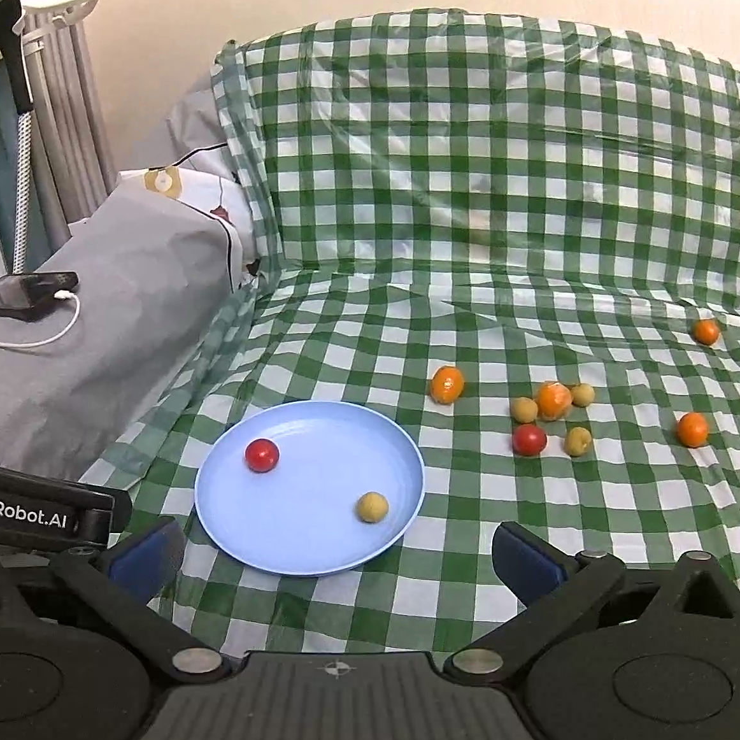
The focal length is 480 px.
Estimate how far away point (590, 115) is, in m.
0.538
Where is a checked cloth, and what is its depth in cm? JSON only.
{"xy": [533, 270], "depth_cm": 68.0}
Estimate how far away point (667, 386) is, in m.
0.472
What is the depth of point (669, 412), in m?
0.444
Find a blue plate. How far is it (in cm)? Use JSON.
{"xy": [316, 557], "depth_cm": 35.8}
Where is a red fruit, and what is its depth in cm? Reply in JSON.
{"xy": [261, 455], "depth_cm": 42.6}
